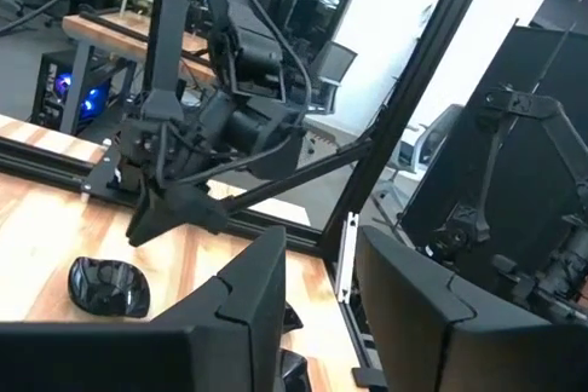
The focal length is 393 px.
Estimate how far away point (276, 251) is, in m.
0.088
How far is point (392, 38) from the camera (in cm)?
394.6
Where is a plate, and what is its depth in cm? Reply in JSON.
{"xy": [106, 286], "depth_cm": 43.1}
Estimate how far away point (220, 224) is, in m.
0.403
